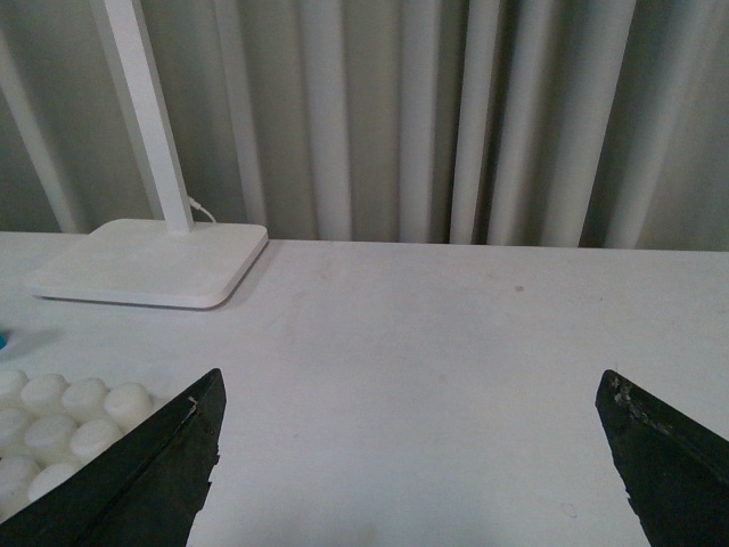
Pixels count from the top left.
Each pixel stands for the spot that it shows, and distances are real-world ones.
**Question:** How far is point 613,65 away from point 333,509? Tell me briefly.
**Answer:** My estimate is 0.456 m.

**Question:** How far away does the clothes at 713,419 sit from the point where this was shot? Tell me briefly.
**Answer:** I can't find the clothes in this picture.

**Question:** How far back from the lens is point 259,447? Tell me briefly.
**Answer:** Roughly 0.298 m from the viewpoint.

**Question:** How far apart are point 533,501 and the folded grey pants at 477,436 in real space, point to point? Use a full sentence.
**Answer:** I'd need a view that shows the folded grey pants, and this one doesn't.

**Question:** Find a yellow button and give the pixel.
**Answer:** I can't see the yellow button here.

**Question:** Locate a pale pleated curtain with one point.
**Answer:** 457,113

